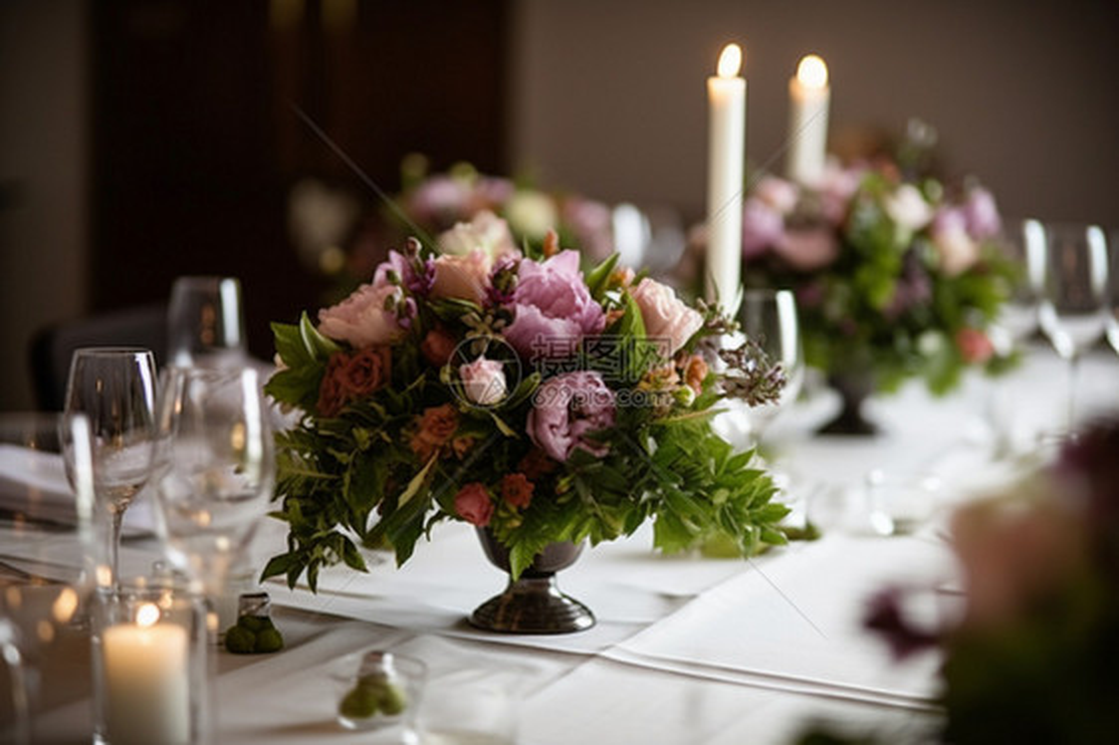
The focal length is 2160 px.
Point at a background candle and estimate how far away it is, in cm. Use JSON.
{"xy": [725, 176], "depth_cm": 182.6}
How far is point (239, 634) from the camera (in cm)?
160.8
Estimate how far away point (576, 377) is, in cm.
156.9
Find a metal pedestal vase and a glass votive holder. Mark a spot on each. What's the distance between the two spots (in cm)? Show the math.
Metal pedestal vase: at (532, 594), depth: about 168.5 cm
Glass votive holder: at (379, 692), depth: about 144.1 cm
Offset across the image: about 10.7 cm
Depth offset = 168.5 - 144.1 = 24.4 cm
Straight-line distance = sqrt(offset across the image^2 + depth offset^2) = sqrt(10.7^2 + 24.4^2) = 26.6 cm
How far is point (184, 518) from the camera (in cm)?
141.3
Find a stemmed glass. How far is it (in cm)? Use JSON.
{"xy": [212, 469], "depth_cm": 141.2}
